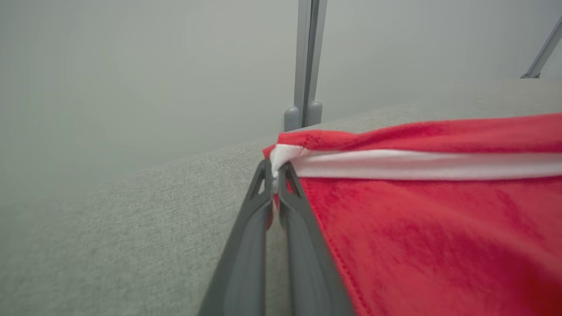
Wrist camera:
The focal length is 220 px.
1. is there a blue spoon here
no
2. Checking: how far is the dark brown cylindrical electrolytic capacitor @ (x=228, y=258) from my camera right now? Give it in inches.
not in this picture
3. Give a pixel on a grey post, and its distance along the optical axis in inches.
(x=307, y=70), 18.5 in
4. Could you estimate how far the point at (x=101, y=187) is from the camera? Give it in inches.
6.8
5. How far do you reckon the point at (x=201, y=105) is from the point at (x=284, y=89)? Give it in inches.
7.0
